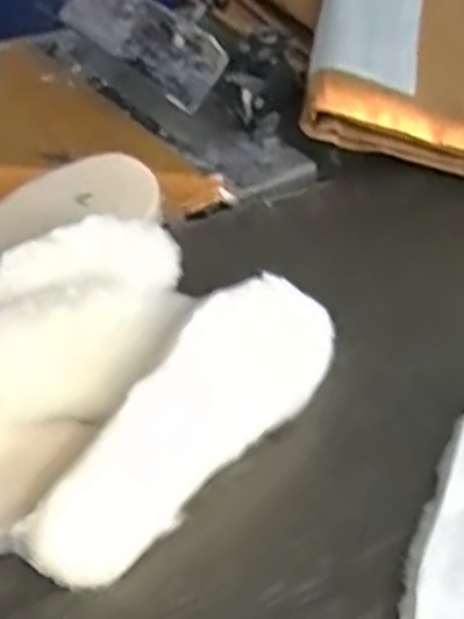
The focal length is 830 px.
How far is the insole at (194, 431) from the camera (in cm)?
50.2
